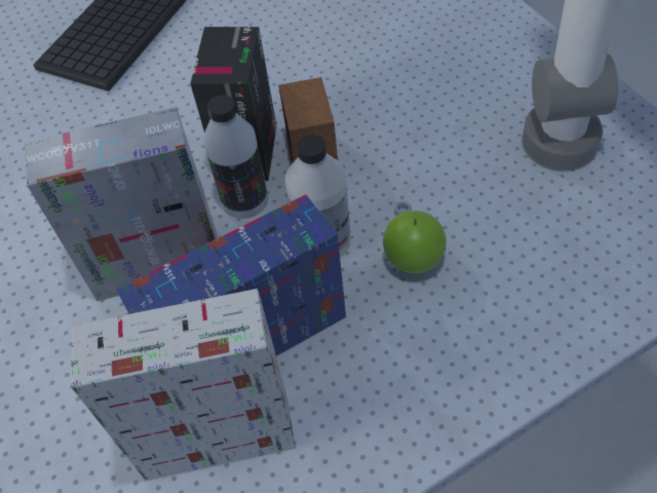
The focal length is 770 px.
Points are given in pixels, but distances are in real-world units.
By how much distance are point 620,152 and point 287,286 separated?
0.50 m

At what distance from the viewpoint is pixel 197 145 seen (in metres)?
1.05

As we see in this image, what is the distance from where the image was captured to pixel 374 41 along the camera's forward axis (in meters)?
1.15

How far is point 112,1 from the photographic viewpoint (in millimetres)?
1218

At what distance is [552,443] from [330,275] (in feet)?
3.25

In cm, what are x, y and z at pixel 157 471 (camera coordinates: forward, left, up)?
(77.3, 16.9, -22.3)

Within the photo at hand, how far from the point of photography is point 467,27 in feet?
3.78

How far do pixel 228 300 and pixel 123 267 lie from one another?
10.97 inches

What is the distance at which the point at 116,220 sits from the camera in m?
0.81

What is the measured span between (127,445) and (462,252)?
43.7 cm

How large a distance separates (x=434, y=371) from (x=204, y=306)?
0.987 ft

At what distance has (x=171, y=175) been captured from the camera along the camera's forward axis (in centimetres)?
78.3

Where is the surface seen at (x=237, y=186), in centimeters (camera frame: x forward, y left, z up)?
(92.1, 10.7, 7.1)

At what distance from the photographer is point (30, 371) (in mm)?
869

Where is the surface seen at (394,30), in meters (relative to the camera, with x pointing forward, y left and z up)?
(1.160, -0.099, 0.325)

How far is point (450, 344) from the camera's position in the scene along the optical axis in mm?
849

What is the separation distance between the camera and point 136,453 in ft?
2.39

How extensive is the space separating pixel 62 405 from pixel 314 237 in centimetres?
33.9
